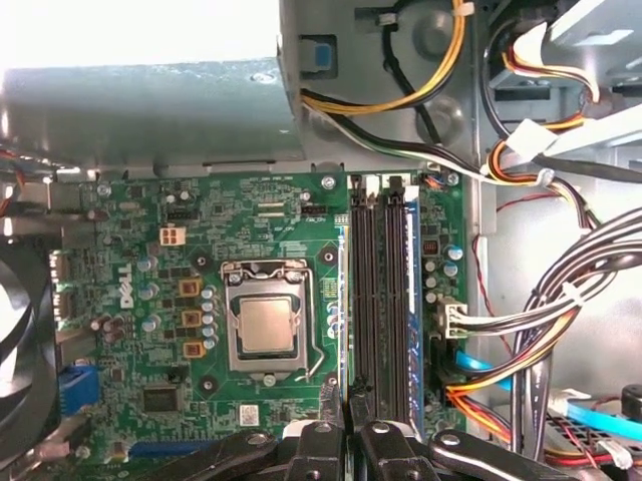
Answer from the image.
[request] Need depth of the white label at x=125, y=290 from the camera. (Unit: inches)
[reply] 9.3 inches
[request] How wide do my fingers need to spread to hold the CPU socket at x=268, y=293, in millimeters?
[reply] 51 millimeters
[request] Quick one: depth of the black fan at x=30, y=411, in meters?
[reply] 0.174 meters
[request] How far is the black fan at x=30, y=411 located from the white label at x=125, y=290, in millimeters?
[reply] 79 millimeters
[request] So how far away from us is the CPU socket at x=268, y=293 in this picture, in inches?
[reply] 9.1 inches
